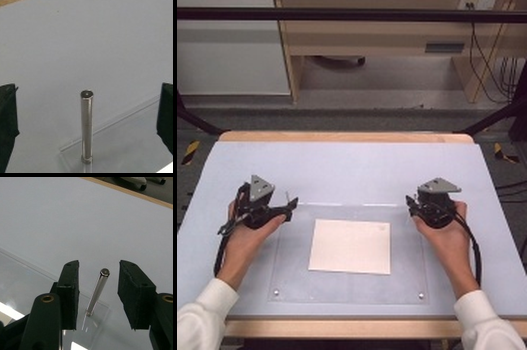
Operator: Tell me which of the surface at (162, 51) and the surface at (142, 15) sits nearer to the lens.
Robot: The surface at (162, 51).
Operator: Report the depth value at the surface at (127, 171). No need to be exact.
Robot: 16 centimetres.
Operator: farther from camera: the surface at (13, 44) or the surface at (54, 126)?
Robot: The surface at (13, 44).
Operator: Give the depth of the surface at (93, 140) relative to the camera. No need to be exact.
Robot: 17 centimetres.
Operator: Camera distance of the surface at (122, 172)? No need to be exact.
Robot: 16 centimetres.
